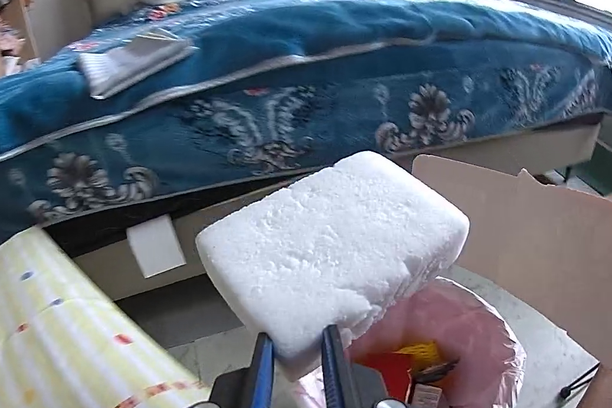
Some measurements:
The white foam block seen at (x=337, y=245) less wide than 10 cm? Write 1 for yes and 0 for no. 1
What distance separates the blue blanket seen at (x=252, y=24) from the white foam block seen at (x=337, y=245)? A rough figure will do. approximately 46 cm
